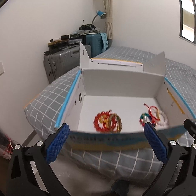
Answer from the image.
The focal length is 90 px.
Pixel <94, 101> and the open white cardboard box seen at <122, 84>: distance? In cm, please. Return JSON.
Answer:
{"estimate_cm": 12.6}
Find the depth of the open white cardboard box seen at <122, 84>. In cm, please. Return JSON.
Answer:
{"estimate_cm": 34.6}
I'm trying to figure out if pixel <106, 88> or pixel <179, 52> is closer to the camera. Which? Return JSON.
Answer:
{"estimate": "pixel <106, 88>"}
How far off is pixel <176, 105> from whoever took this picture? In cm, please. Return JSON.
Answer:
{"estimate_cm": 22.9}
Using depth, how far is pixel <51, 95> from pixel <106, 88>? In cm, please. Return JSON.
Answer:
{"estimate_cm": 24.7}
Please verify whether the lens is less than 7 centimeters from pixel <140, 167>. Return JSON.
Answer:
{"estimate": false}
